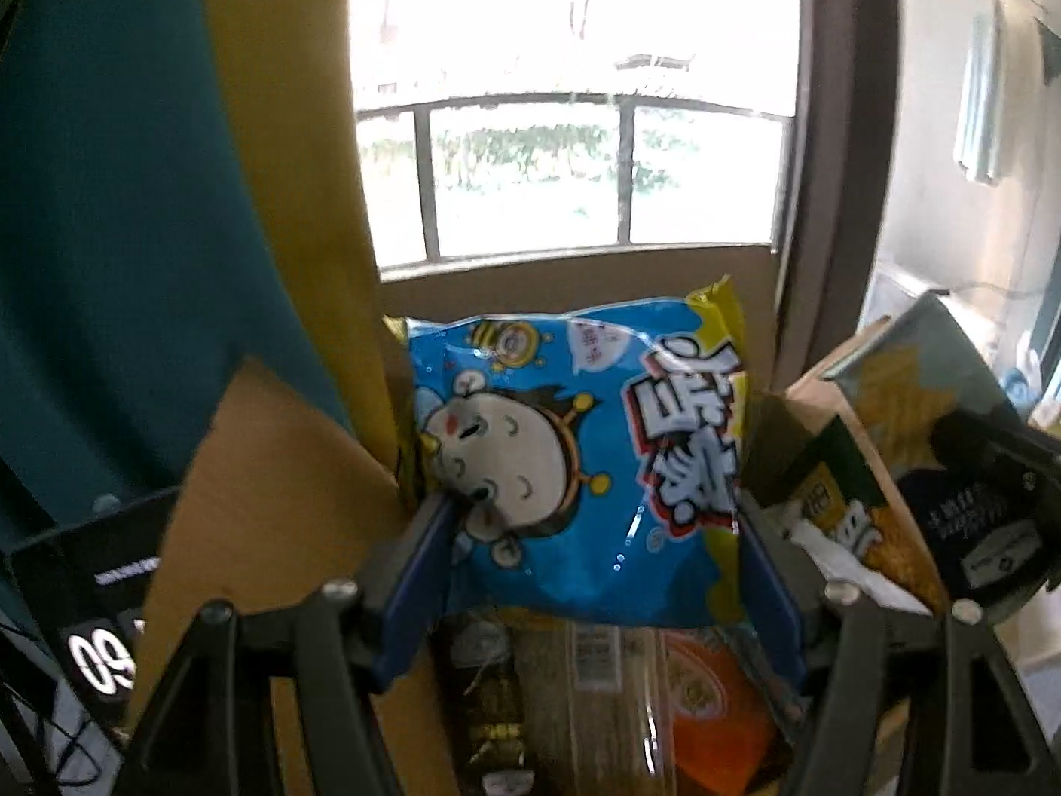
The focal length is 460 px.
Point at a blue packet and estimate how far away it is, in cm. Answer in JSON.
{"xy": [590, 434], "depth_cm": 10.9}
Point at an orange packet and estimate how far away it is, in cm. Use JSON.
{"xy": [724, 727], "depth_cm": 18.5}
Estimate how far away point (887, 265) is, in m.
1.930
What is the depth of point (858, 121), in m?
0.265
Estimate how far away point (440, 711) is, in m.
0.165
